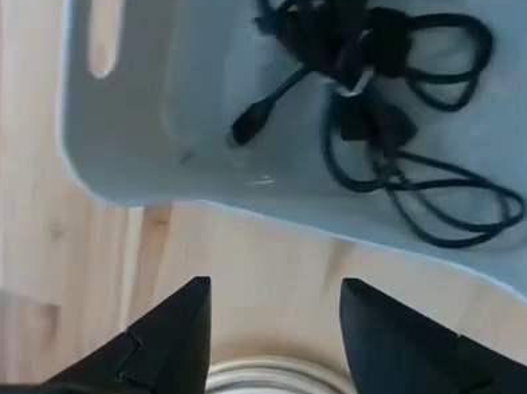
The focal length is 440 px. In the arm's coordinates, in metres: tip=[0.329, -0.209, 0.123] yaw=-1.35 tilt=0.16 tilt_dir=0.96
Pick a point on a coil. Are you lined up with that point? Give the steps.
Coil: pixel (274, 389)
Spot straight below the gripper: (282, 215)
Error right in the image ≈ -0.002 m
Error up in the image ≈ -0.098 m
Image right, in the arm's axes = (cos(yaw), sin(yaw)) = (cos(-1.35), sin(-1.35)) = (0.219, -0.976)
Image up, in the arm's axes = (-sin(yaw), cos(yaw)) = (0.976, 0.219)
Move = error right × image right + error up × image up = -0.002 × (0.219, -0.976) + (-0.098) × (0.976, 0.219) = (-0.096, -0.020) m
New position = tip + move = (0.329, -0.209) + (-0.096, -0.020) = (0.233, -0.229) m
Distance to move = √((-0.096)² + (-0.020)²) = 0.098 m
Lined up (within 0.02 m)? 0.098 ≥ 0.02, so no
